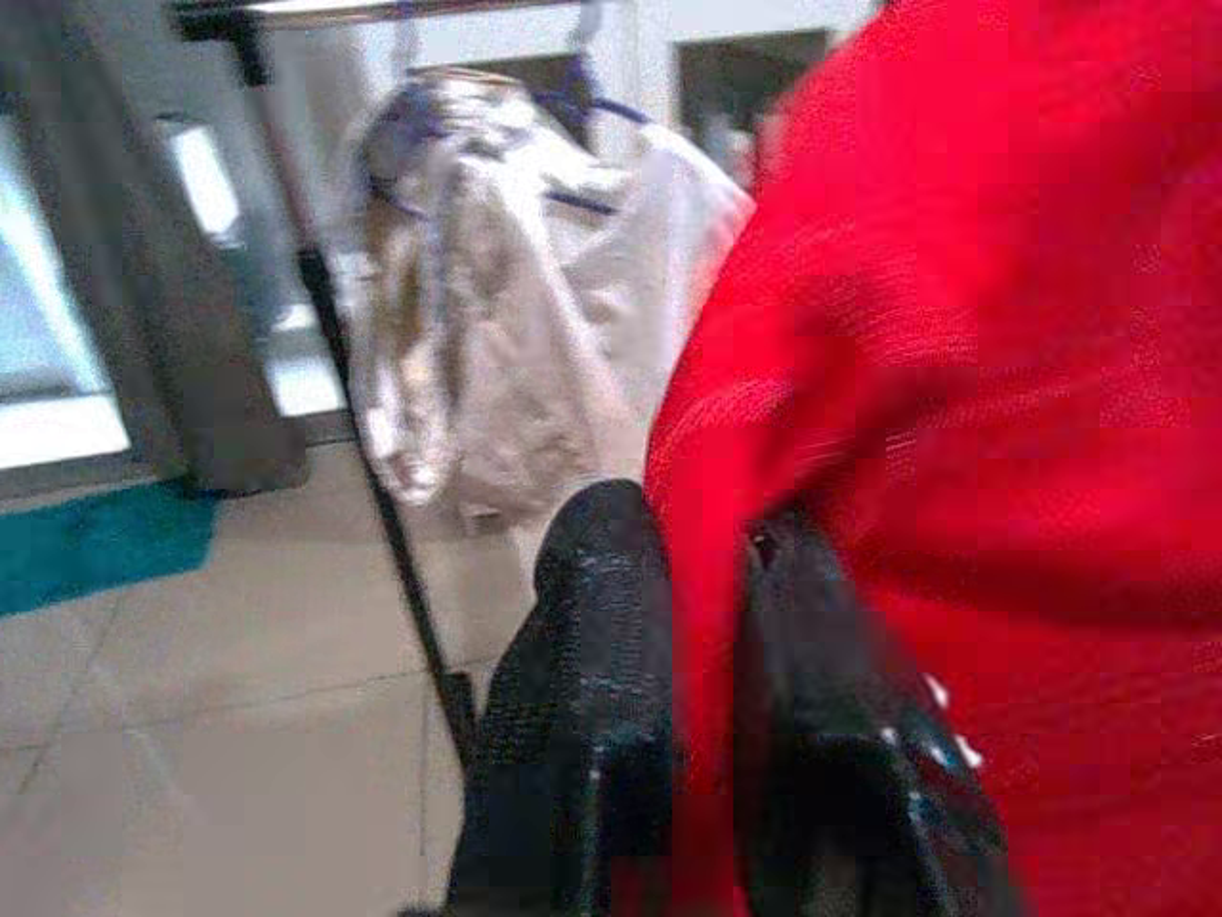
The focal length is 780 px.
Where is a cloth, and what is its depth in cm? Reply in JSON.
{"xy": [524, 319], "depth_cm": 54.4}
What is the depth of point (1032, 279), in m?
0.088
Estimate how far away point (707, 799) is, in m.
0.069
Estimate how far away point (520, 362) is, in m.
0.565
